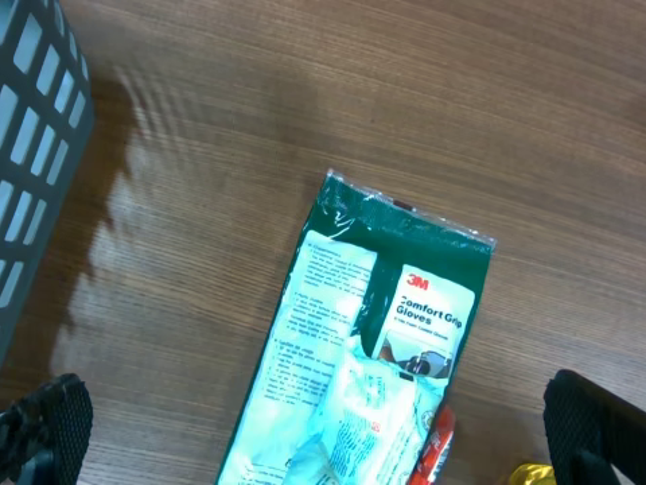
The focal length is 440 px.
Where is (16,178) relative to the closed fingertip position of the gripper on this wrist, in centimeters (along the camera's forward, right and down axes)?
(11.2, -14.6, -6.5)

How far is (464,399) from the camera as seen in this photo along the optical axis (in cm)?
31.6

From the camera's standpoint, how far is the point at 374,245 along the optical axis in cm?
30.8

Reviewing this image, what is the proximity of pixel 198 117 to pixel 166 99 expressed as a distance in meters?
0.027

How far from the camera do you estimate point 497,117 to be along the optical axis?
1.144 ft

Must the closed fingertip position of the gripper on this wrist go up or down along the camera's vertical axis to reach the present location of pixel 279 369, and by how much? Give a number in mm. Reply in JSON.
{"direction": "down", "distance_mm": 49}

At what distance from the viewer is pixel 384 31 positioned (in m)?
0.345

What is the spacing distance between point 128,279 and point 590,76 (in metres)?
0.399

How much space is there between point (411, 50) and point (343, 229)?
15.8 centimetres

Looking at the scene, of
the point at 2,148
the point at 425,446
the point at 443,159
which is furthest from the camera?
the point at 443,159

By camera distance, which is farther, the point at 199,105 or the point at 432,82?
the point at 432,82

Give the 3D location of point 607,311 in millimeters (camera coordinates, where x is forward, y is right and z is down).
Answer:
(340, 222, 54)

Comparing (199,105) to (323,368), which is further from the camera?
(199,105)

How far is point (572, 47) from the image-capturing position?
367 mm

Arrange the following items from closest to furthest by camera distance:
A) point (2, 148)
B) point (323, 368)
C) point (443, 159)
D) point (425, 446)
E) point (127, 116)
point (2, 148), point (425, 446), point (323, 368), point (127, 116), point (443, 159)

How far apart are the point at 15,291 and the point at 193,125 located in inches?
6.09

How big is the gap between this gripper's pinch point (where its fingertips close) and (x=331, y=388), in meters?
0.189

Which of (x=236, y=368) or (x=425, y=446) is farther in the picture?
(x=236, y=368)

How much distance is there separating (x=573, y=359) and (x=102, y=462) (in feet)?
1.121

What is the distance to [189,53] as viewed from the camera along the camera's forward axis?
1.052 ft

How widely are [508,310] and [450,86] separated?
180 millimetres

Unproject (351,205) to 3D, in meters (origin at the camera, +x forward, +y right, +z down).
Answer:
(0.313, 0.021, -0.026)

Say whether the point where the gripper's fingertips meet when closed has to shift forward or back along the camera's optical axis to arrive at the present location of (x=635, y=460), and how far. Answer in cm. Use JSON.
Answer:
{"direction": "back", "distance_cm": 2.8}

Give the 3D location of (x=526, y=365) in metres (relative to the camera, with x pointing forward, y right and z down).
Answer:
(0.326, 0.152, 0.092)

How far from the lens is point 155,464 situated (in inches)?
11.10

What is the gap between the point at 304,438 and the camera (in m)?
0.278

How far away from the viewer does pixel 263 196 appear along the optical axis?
31.4cm
